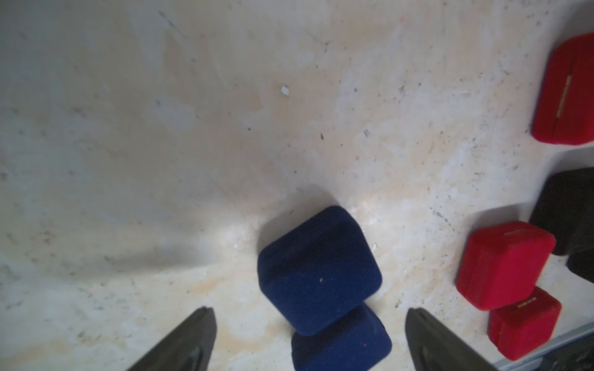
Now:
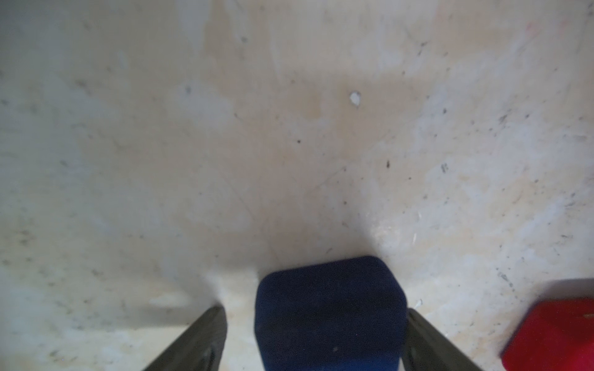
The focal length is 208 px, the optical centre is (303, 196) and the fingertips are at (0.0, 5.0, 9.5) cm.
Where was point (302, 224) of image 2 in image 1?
[265, 194]
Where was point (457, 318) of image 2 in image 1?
[409, 255]
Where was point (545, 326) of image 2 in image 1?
[477, 248]
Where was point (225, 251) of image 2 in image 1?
[208, 225]
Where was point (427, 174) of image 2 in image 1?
[354, 140]
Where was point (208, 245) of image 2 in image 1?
[194, 222]
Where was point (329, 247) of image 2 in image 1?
[290, 210]
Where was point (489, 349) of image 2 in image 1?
[444, 278]
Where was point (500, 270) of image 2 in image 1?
[433, 209]
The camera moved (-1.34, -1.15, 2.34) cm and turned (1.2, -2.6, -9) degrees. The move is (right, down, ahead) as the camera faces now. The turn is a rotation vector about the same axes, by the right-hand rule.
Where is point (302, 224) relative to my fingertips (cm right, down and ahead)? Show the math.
Same point in image 1: (265, 194)
Lens distortion: small
Without the rotation = (265, 194) rotated by (-1.2, 2.6, 9) degrees = (275, 193)
Disparity in y = 193 − 224 = -31 px
Pixels from centre = 193 − 196 = -3 px
Depth = (focal length × move down − pixels from centre × move ahead) / disparity = (208 × (-1.15) − (-3) × 2.34) / (-31) = (-239.2 − (-7.02)) / (-31) = -232.18 / (-31) = 7.5 cm
Right of the camera = (x − centre x) × depth / focal length = (302 − 303) × 7.5 / 208 = 0.0 cm
Down from the camera = (y − centre y) × depth / focal length = (224 − 196) × 7.5 / 208 = 1.0 cm
Offset = (right, down, depth) − fingertips = (0.0, 1.0, 7.5) − (0.0, 5.0, 9.5) = (0.0, -4.0, -2.0) cm
Would the fingertips close on that exact spot? no
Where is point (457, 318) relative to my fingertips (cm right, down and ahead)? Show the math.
Same point in image 1: (409, 255)
Lens distortion: small
Without the rotation = (409, 255) rotated by (-1.2, 2.6, 9) degrees = (411, 278)
Disparity in x = 411 − 457 = -46 px
Pixels from centre = 411 − 303 = 108 px
Depth = (focal length × move right − pixels from centre × move ahead) / disparity = (208 × (-1.34) − 108 × 2.34) / (-46) = (-278.72 − 252.72) / (-46) = -531.44 / (-46) = 11.6 cm
Right of the camera ≈ 8.6 cm
Down from the camera ≈ 6.3 cm
Offset = (right, down, depth) − fingertips = (8.6, 6.3, 11.6) − (0.0, 5.0, 9.5) = (8.6, 1.3, 2.1) cm
Would the fingertips close on that exact spot? no
